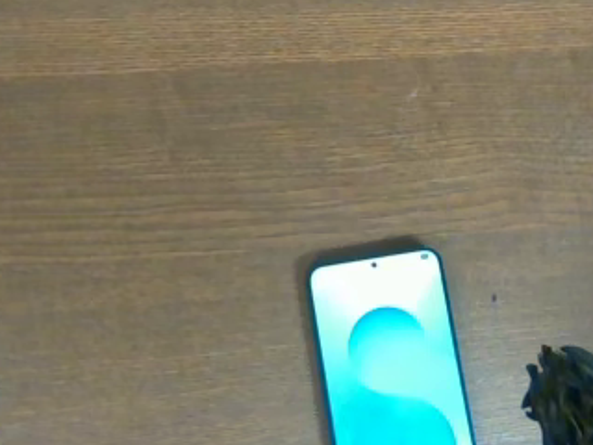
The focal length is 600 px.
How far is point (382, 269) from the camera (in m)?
0.329
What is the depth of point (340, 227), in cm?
34.0
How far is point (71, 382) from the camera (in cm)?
31.4
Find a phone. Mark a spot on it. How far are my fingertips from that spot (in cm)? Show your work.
Where the fingertips would meet: at (263, 373), depth ~ 9.5 cm
Phone: at (393, 384), depth ~ 31.9 cm
Ahead = object depth - fingertip depth = 31.9 - 9.5 = 22.4 cm
Right of the fingertips ~ 6.7 cm
Down from the fingertips ~ 8.5 cm
Total distance = sqrt(ahead**2 + right**2 + down**2) = sqrt(22.4**2 + 6.7**2 + 8.5**2) = 24.9 cm
